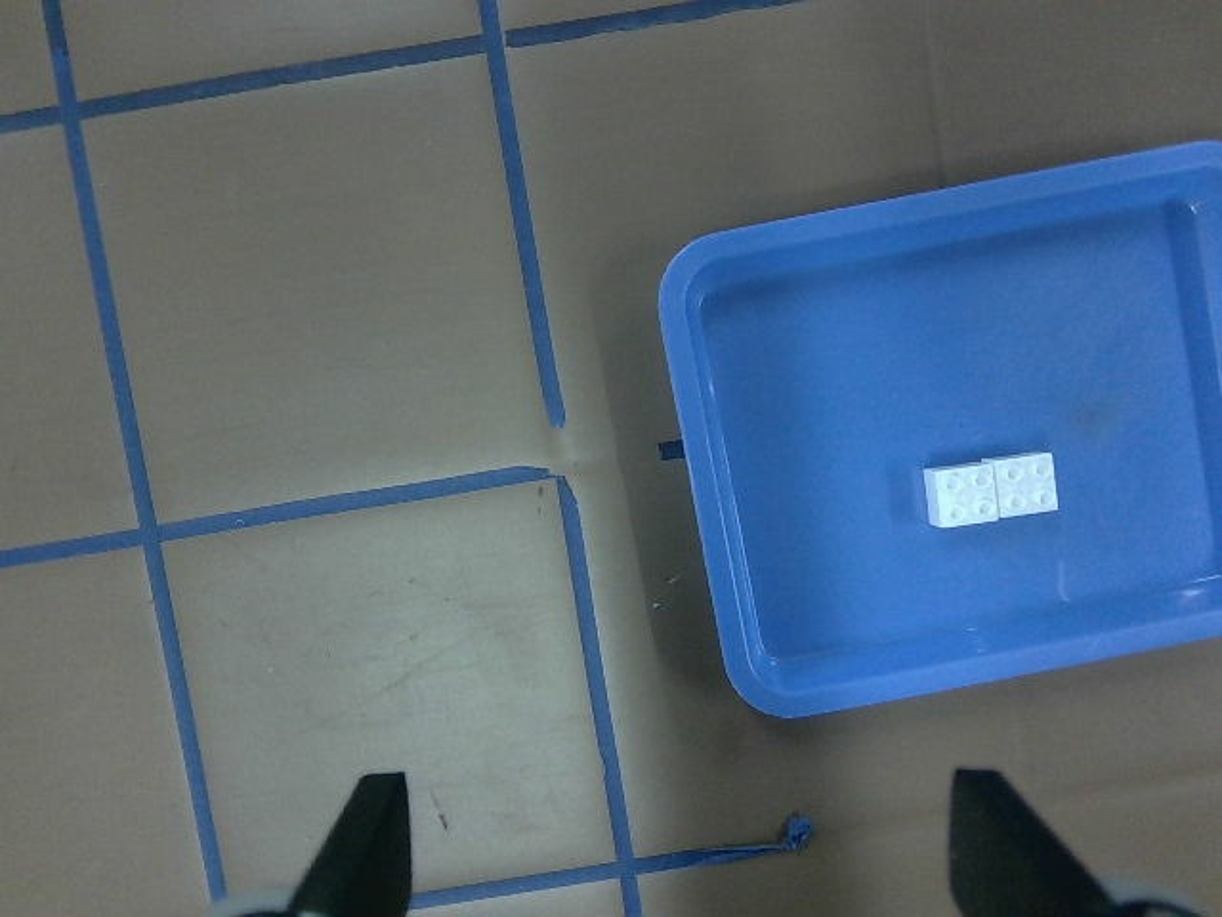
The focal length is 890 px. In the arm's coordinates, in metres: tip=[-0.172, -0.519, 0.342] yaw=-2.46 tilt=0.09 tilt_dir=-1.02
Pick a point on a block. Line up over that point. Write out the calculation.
Block: pixel (961, 491)
Going straight down, the gripper lands at: (635, 548)
Error right in the picture ≈ 0.180 m
Error up in the picture ≈ 0.030 m
Picture right, in the arm's axes = (cos(yaw), sin(yaw)) = (cos(-2.46), sin(-2.46)) = (-0.777, -0.630)
Picture up, in the arm's axes = (-sin(yaw), cos(yaw)) = (0.630, -0.777)
Move = error right × picture right + error up × picture up = 0.180 × (-0.777, -0.630) + 0.030 × (0.630, -0.777) = (-0.121, -0.137) m
New position = tip + move = (-0.172, -0.519) + (-0.121, -0.137) = (-0.293, -0.656) m
Distance to move = √((-0.121)² + (-0.137)²) = 0.183 m
Lined up to begin with (within 0.02 m)? 0.183 ≥ 0.02, so no
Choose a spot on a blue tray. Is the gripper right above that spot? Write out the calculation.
Blue tray: pixel (854, 348)
Going straight down, the gripper lands at: (635, 548)
Error right in the picture ≈ 0.127 m
Error up in the picture ≈ 0.112 m
Picture right, in the arm's axes = (cos(yaw), sin(yaw)) = (cos(-2.46), sin(-2.46)) = (-0.777, -0.630)
Picture up, in the arm's axes = (-sin(yaw), cos(yaw)) = (0.630, -0.777)
Move = error right × picture right + error up × picture up = 0.127 × (-0.777, -0.630) + 0.112 × (0.630, -0.777) = (-0.028, -0.167) m
New position = tip + move = (-0.172, -0.519) + (-0.028, -0.167) = (-0.200, -0.686) m
Distance to move = √((-0.028)² + (-0.167)²) = 0.169 m
Lined up (within 0.02 m)? 0.169 ≥ 0.02, so no
